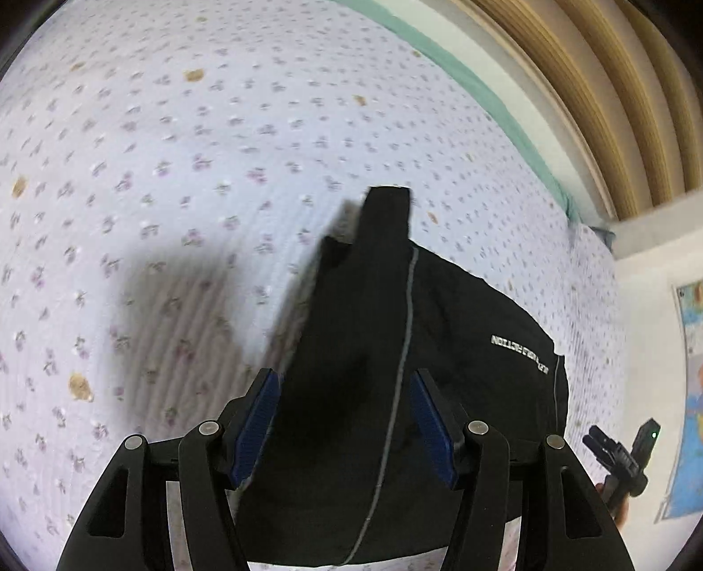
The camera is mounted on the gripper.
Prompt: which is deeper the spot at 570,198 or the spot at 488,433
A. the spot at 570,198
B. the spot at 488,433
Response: A

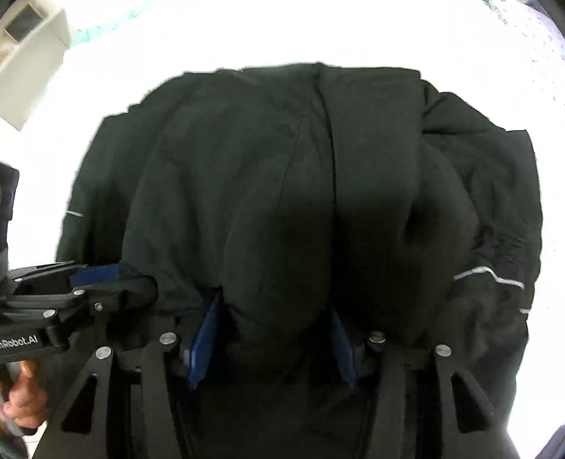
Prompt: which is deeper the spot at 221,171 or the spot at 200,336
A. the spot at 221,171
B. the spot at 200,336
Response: A

